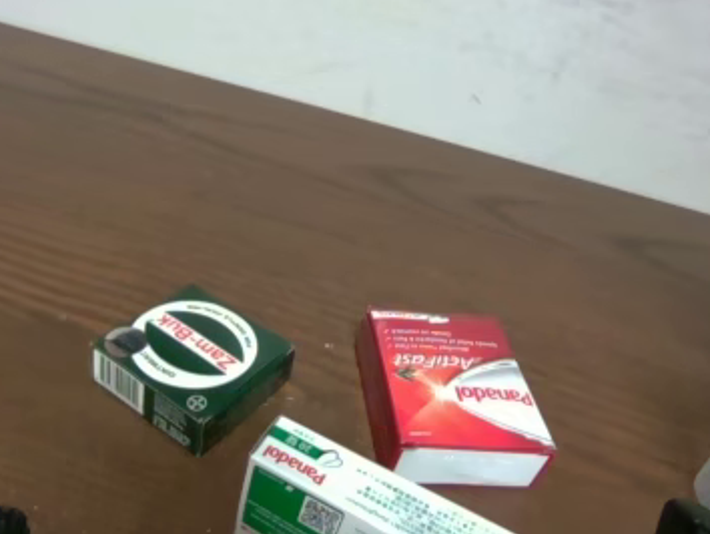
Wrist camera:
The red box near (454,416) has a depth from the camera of 0.28 m.
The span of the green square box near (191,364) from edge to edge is 0.07 m.
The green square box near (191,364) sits 0.28 m from the camera.
